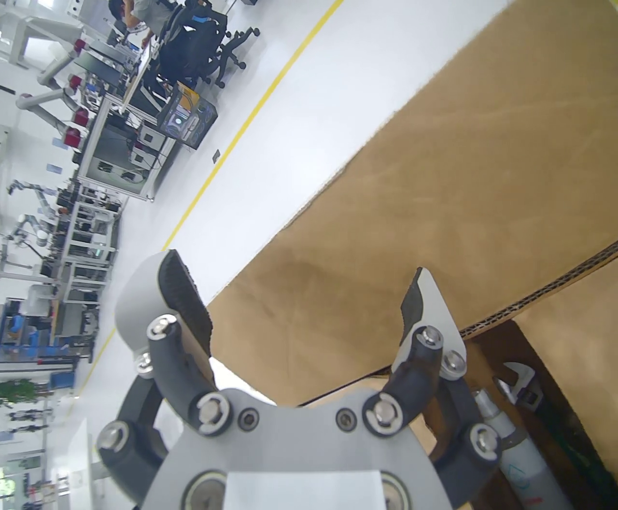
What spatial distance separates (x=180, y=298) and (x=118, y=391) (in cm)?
384.2

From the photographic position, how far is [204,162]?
227.3 centimetres

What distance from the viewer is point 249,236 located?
5.231 ft

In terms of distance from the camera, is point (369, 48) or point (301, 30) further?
point (301, 30)

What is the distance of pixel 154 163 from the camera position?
9.162 feet

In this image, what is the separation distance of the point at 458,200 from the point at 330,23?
2101 millimetres

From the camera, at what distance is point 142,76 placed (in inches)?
79.07

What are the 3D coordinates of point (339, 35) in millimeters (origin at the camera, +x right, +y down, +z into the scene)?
(247, -1419, 1397)

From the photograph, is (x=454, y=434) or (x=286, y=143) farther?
(x=286, y=143)

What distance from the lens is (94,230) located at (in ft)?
13.260

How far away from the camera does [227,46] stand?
2139 mm

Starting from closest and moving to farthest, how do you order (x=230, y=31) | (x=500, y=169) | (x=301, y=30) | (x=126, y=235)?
(x=500, y=169) → (x=301, y=30) → (x=230, y=31) → (x=126, y=235)

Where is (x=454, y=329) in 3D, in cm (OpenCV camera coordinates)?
(6.1, 2.9, 8.9)

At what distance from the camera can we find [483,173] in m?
0.095

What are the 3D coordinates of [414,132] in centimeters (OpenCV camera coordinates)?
(4.7, -5.2, 9.4)

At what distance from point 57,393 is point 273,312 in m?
6.545

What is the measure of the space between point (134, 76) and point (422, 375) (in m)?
3.183

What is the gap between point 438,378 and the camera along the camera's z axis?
0.242 feet

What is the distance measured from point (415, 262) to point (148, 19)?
3383 mm

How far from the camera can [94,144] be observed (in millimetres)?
2430

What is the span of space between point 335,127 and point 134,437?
1.463 m

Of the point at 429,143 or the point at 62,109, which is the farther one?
the point at 62,109

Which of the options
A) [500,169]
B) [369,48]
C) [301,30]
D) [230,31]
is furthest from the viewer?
[230,31]
